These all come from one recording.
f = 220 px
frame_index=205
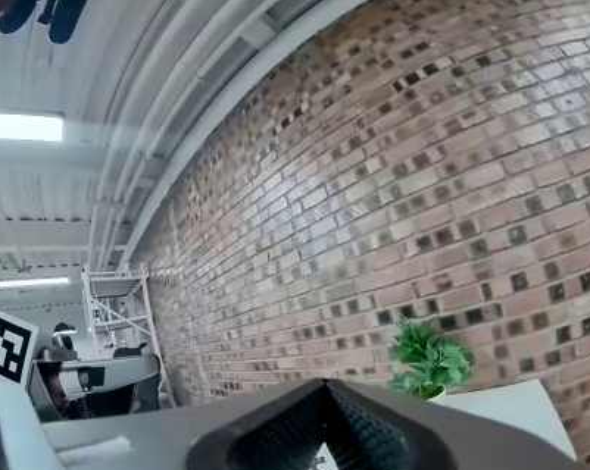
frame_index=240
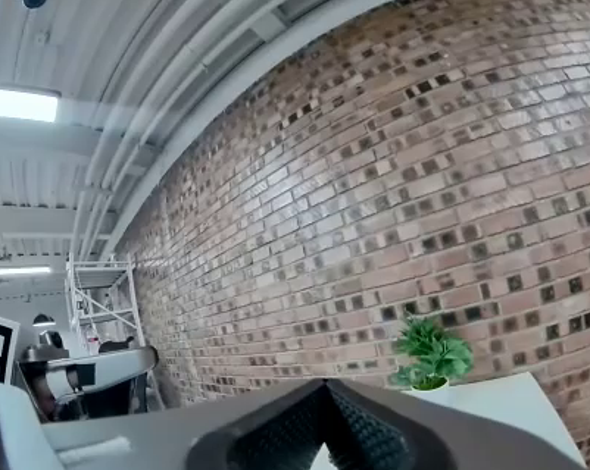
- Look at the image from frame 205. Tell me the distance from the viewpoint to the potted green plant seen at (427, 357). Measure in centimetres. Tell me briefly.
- Estimated at 41.2 centimeters.
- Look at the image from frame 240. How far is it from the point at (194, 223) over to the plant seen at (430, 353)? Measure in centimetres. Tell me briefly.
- That's roughly 138.9 centimeters.
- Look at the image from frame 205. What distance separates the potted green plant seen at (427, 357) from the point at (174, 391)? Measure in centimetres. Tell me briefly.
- They're about 244.3 centimeters apart.
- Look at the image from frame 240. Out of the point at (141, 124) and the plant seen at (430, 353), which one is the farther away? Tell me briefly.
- The point at (141, 124) is further.
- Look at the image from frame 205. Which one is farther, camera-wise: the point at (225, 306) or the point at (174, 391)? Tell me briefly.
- The point at (174, 391), I'd say.
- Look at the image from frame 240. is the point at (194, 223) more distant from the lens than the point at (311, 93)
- yes
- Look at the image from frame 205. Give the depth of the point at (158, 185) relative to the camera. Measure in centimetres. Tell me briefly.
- Its depth is about 207.7 centimeters.
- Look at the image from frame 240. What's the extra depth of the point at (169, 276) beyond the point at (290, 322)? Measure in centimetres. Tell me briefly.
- Looks like 66.3 centimeters.
